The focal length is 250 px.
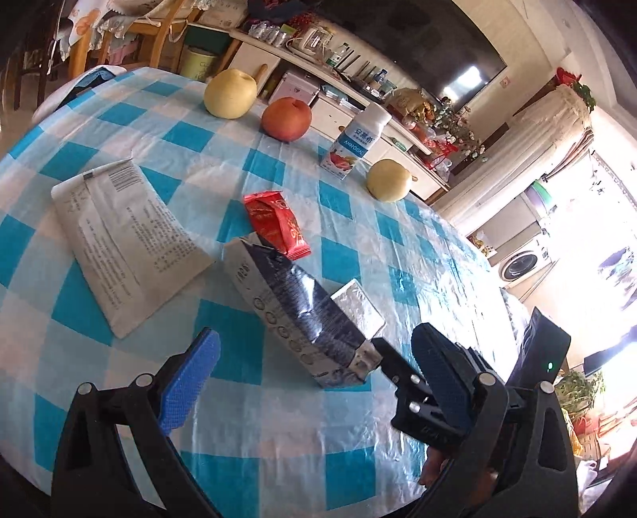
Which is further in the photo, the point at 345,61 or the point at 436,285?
the point at 345,61

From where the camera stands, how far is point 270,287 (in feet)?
0.51

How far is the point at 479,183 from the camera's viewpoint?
1.43 m

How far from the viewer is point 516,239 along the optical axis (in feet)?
5.73

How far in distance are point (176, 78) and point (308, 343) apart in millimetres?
491

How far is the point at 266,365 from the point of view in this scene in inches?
6.69

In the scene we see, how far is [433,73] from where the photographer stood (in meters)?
1.15

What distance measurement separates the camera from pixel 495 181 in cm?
134.9

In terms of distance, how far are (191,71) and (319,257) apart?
5.068 feet

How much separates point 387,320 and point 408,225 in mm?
242

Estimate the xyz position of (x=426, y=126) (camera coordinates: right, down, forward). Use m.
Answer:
(0.773, -0.924, 1.371)

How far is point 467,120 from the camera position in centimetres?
138.3

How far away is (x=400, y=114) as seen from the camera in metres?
1.34

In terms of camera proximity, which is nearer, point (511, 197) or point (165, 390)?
point (165, 390)

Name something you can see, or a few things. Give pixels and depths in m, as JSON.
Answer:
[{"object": "grey printed bag", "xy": [127, 243], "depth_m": 0.138}, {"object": "dark blue foil bag", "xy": [302, 315], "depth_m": 0.153}, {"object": "square silver foil packet", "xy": [358, 307], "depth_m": 0.243}, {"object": "red snack wrapper", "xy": [277, 222], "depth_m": 0.225}]

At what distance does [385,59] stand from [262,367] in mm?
1789

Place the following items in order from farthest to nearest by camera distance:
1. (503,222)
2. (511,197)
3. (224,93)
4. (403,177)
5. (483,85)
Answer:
(503,222), (511,197), (483,85), (403,177), (224,93)

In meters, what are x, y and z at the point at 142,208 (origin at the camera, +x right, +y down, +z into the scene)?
(-0.135, -0.041, 0.154)
